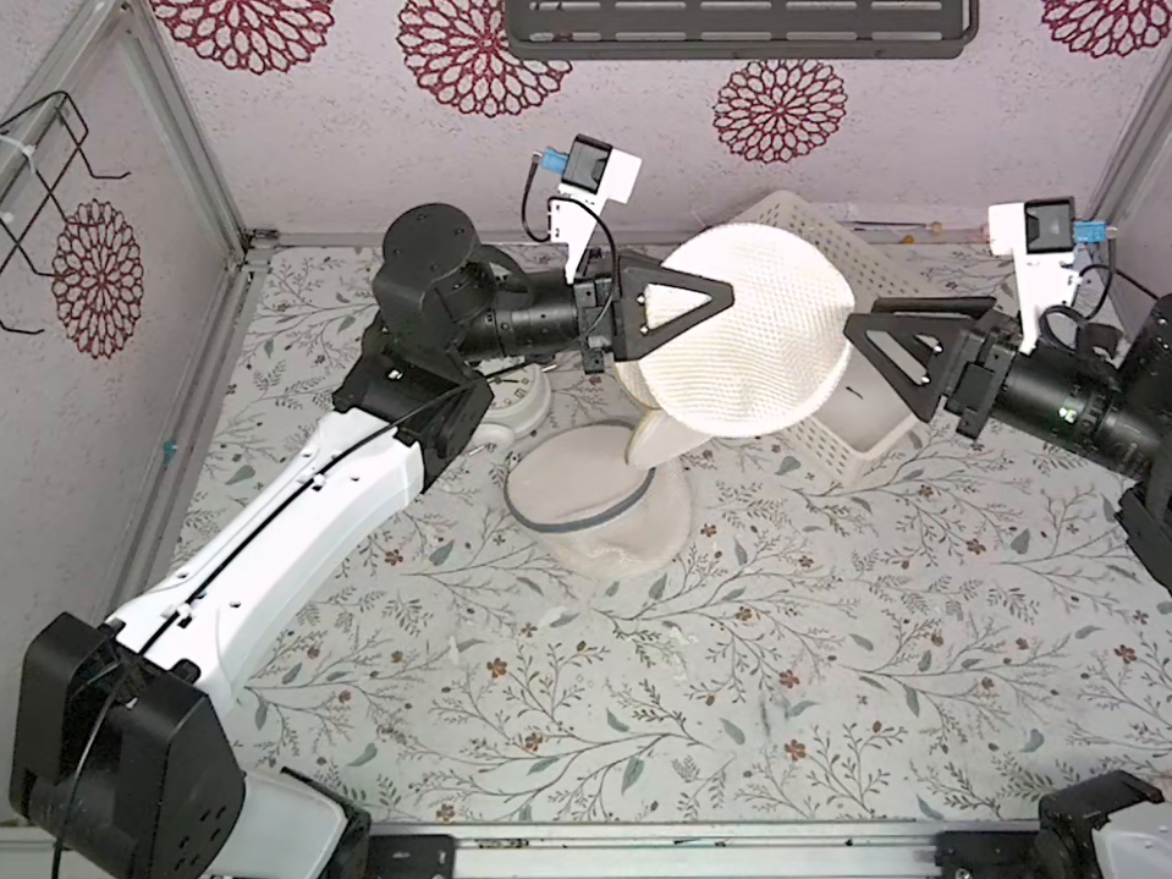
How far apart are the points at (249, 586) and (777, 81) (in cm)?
88.5
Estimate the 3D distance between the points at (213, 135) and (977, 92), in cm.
95.4
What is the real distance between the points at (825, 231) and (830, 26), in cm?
28.5
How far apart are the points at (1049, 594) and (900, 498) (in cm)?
17.0
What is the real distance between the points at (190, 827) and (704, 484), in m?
0.638
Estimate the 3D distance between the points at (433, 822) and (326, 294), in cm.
65.3
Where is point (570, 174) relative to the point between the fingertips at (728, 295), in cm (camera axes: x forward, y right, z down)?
-3.6, -10.5, -7.6
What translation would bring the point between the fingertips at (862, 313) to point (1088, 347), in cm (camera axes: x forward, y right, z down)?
-8.7, 10.9, 2.1
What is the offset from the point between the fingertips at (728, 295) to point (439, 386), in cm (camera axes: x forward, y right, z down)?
-4.1, -18.8, 5.9
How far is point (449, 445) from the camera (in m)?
0.572
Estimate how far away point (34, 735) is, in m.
0.429
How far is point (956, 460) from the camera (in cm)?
101.9
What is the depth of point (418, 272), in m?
0.531
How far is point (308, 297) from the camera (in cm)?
117.9
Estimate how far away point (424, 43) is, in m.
1.067
